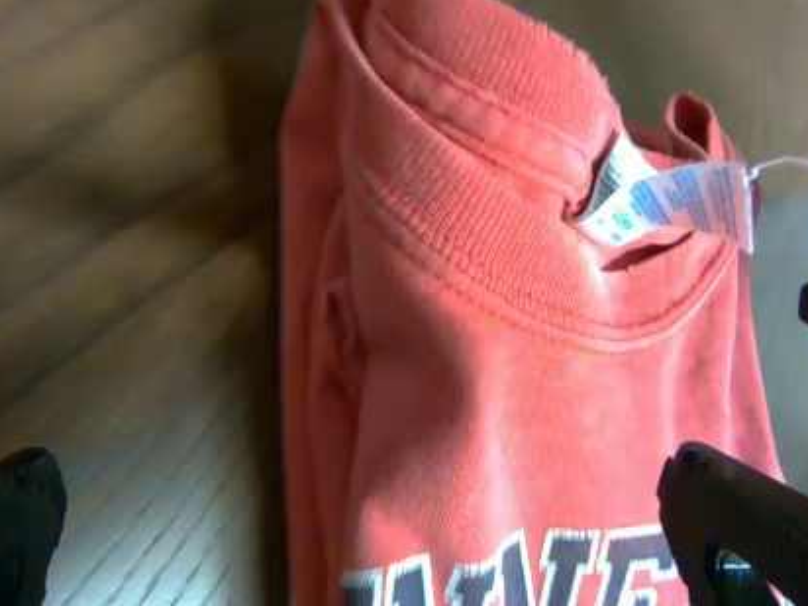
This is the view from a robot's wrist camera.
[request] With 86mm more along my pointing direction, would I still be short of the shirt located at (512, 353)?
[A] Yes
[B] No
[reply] [B] No
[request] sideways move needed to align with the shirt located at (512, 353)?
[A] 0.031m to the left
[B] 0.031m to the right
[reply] [B] 0.031m to the right
